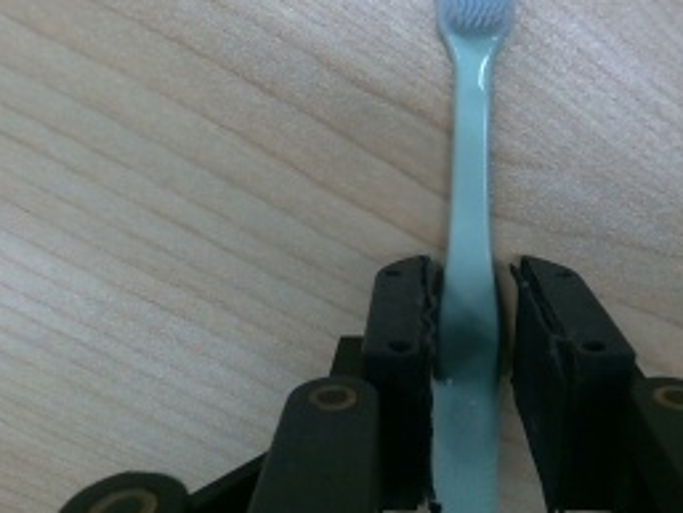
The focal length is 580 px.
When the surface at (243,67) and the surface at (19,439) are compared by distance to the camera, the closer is the surface at (243,67).
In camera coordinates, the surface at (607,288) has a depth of 102 mm.
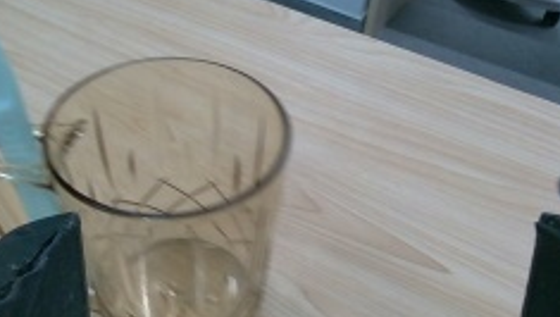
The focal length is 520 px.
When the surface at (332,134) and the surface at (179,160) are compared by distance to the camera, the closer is the surface at (179,160).
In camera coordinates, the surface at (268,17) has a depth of 429 mm.
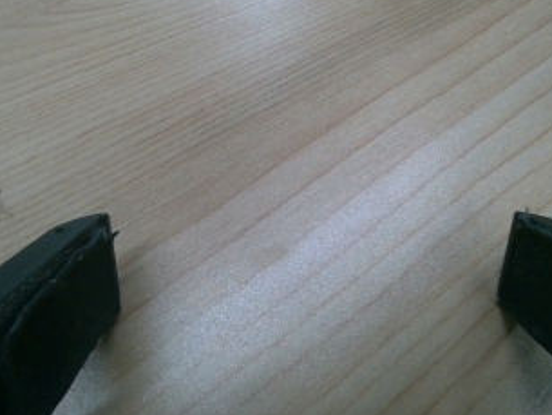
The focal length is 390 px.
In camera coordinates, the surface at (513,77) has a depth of 129 mm.
